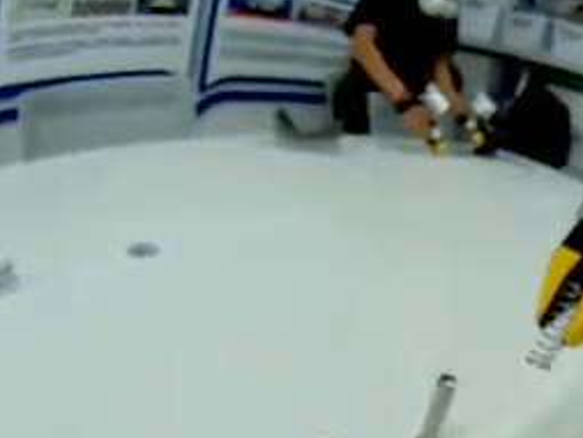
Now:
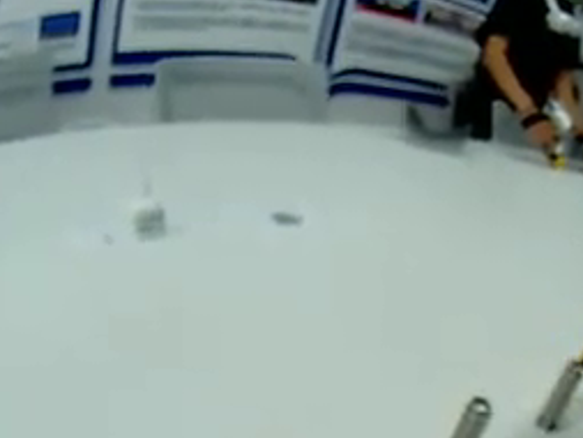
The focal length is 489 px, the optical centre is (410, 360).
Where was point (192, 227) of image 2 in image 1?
[48, 274]
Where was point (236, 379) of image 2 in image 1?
out of view
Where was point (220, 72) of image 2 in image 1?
[83, 99]
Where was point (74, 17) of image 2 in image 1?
out of view
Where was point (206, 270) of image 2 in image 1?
[58, 324]
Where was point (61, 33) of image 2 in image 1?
out of view
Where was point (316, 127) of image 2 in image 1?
[180, 145]
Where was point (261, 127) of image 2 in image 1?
[128, 151]
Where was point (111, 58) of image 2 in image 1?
out of view
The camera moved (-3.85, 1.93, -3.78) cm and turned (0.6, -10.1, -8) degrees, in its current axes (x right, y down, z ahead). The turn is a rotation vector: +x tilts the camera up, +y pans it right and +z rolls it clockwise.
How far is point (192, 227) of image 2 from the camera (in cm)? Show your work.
In image 1: (48, 274)
Lens distortion: too large to triangulate
Depth by eye ≈ 48.8 cm
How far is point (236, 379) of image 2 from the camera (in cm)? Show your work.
In image 1: out of view, so can't triangulate
Depth by eye ≈ 32.0 cm
